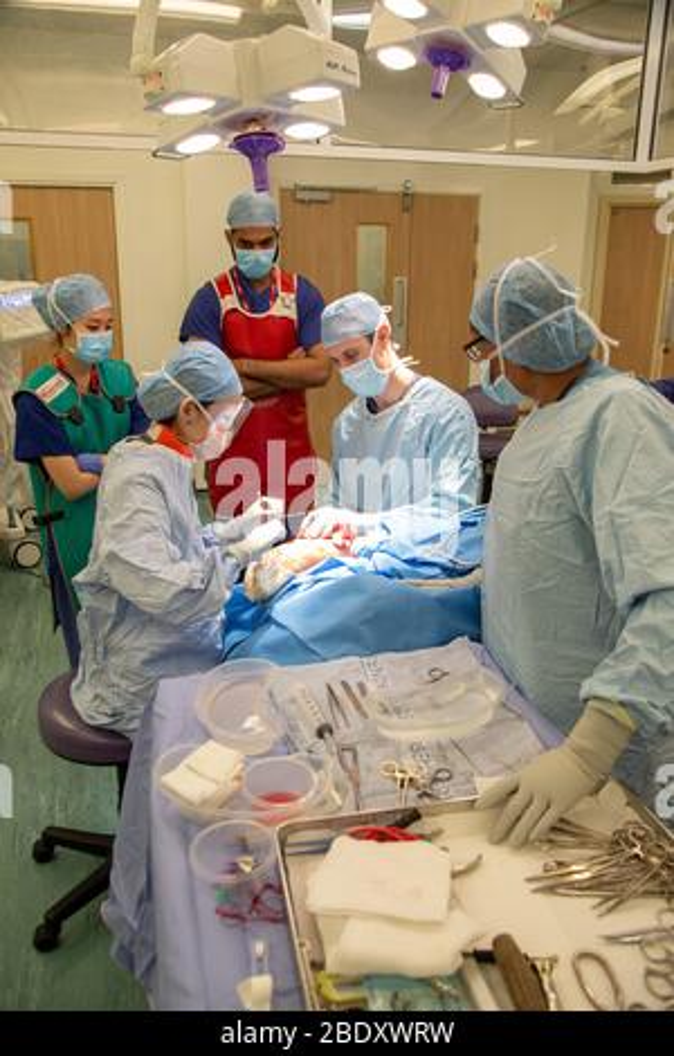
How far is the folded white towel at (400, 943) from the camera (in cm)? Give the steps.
Edges: (322, 944), (482, 934)
True size ≈ 15.5 cm
Apparent size = √((482 − 322)² + (944 − 934)²) = 160 px
Focal length ≈ 820 px
Distance = focal length × true size ÷ apparent size = 820 × 15.5 ÷ 160 = 79.4 cm
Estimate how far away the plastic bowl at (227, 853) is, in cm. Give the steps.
Edges: (189, 853), (276, 853)
True size ≈ 10.4 cm
Apparent size = 276 − 189 = 87 px
Distance = focal length × true size ÷ apparent size = 820 × 10.4 ÷ 87 = 98.0 cm
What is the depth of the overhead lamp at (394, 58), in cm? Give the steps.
Edges: (376, 58), (416, 58)
True size ≈ 8.5 cm
Apparent size = 416 − 376 = 40 px
Distance = focal length × true size ÷ apparent size = 820 × 8.5 ÷ 40 = 174.2 cm
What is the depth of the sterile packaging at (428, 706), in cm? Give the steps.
Edges: (373, 713), (501, 699)
True size ≈ 20.5 cm
Apparent size = √((501 − 373)² + (713 − 699)²) = 129 px
Distance = focal length × true size ÷ apparent size = 820 × 20.5 ÷ 129 = 130.3 cm
